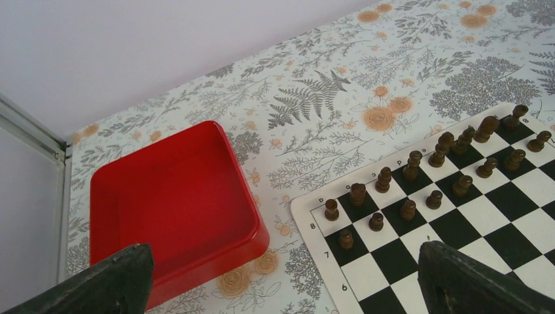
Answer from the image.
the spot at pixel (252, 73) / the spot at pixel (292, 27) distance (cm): 13
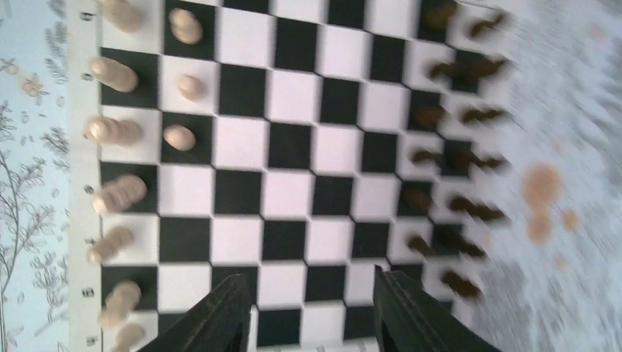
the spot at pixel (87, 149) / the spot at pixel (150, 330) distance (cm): 14
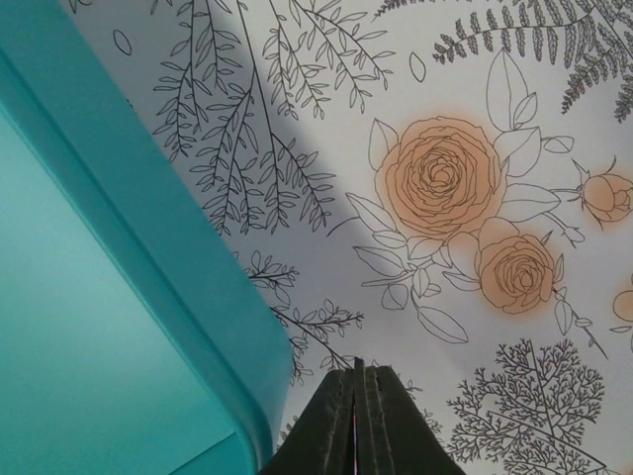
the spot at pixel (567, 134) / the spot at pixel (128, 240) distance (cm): 13
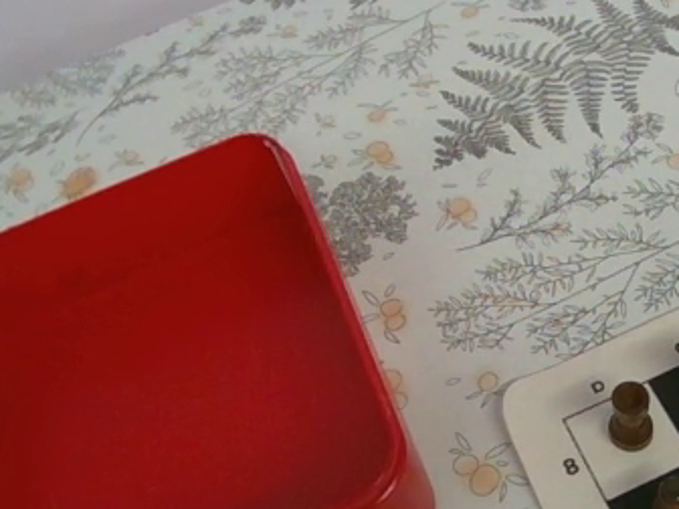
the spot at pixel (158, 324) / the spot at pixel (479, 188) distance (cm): 16
